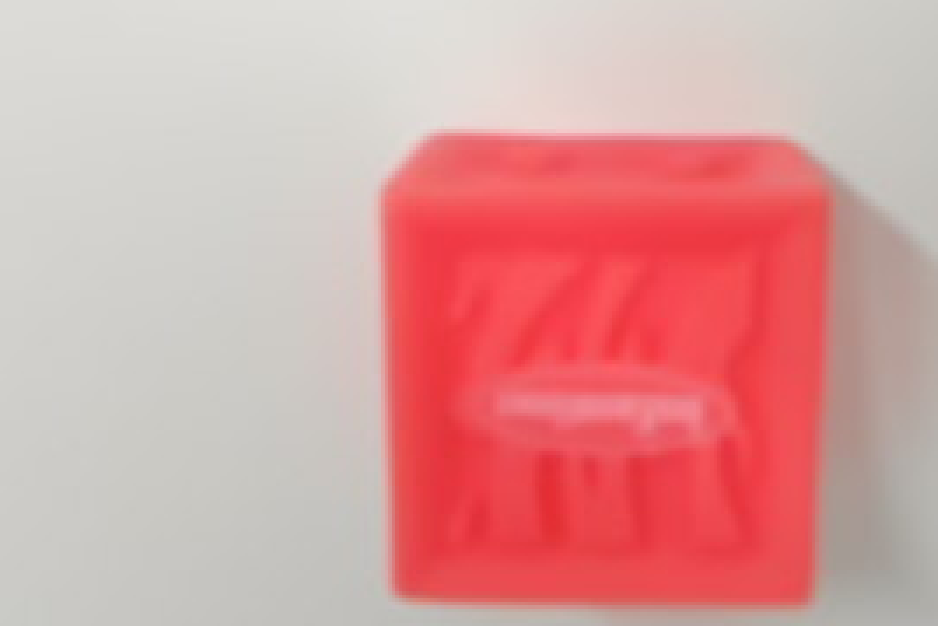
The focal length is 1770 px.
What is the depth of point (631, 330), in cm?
21.5
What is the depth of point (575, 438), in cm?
21.7
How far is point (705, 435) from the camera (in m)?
0.22
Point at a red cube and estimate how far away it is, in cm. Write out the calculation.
Pixel: (607, 306)
Edge pixels: (390, 370), (820, 370)
Apparent size = 820 − 390 = 430 px
True size ≈ 5.2 cm
Depth = focal length × true size / apparent size = 1770 × 5.2 / 430 = 21.4 cm
